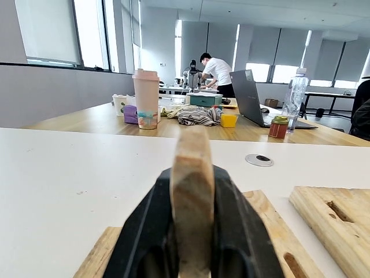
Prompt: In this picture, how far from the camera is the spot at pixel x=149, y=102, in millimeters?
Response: around 536 millimeters

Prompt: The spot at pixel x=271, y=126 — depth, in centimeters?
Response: around 55.0 centimeters

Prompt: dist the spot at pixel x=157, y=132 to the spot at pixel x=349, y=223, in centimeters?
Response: around 46.1 centimeters

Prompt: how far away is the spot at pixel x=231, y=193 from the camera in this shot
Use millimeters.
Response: around 66 millimeters

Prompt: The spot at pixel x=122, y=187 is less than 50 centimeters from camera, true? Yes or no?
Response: yes

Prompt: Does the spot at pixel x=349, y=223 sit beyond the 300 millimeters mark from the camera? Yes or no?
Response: no

